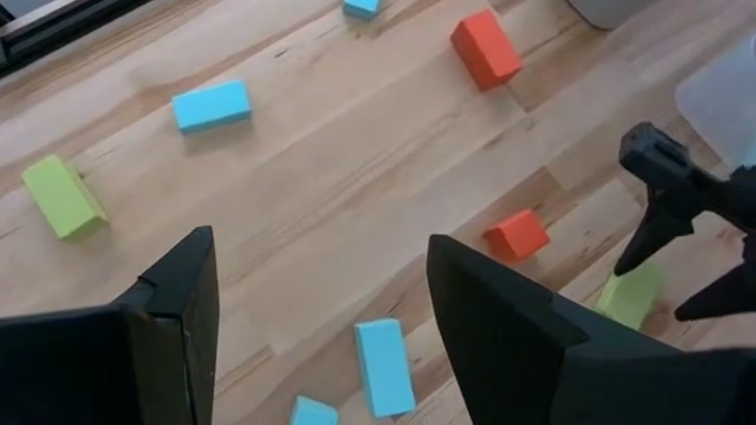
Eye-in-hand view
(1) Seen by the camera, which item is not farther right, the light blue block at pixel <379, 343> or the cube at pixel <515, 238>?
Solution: the light blue block
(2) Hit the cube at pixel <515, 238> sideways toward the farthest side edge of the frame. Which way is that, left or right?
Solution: left
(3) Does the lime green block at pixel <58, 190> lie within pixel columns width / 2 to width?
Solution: no
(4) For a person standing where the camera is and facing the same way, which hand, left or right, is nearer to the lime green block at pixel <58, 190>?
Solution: left
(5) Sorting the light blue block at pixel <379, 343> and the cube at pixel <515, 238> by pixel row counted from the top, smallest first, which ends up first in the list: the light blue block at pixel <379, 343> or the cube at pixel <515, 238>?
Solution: the cube
